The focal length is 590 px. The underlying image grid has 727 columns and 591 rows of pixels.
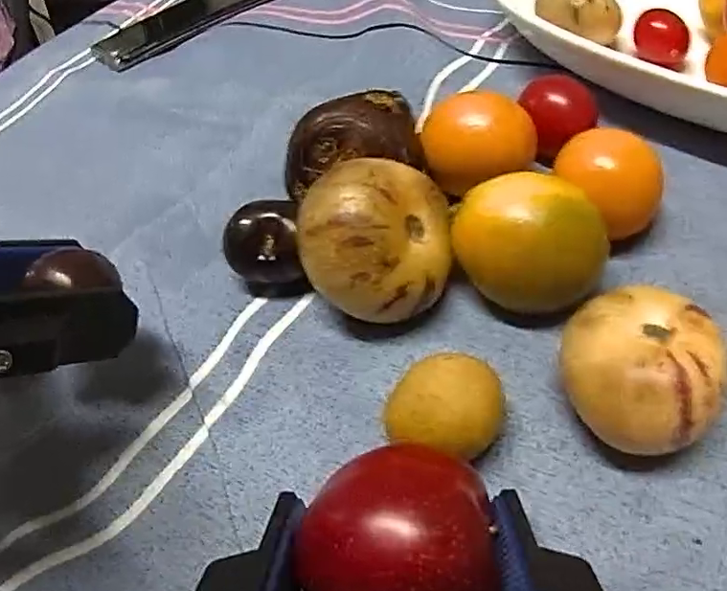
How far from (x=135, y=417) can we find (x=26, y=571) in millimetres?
55

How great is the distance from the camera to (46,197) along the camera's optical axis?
0.846 feet

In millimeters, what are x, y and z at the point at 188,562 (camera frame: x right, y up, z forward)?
(-42, -62, 125)

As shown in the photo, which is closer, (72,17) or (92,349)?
(92,349)

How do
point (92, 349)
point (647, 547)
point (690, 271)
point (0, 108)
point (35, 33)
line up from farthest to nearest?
point (35, 33) > point (0, 108) > point (690, 271) > point (92, 349) > point (647, 547)

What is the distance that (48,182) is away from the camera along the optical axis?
0.879 ft

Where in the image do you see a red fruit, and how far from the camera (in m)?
[399, 542], 0.088 m

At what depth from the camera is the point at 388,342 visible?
0.160 meters

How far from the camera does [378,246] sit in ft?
0.468

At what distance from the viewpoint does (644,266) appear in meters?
0.163

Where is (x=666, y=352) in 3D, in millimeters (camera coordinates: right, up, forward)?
(62, -11, 109)

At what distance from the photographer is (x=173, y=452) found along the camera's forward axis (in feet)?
0.484

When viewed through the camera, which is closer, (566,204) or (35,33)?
(566,204)

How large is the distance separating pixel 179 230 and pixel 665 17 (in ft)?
0.747

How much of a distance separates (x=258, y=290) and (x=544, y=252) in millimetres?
89

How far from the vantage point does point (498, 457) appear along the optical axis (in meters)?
0.130

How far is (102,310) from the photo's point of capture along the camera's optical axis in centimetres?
13.1

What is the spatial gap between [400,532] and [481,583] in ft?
0.055
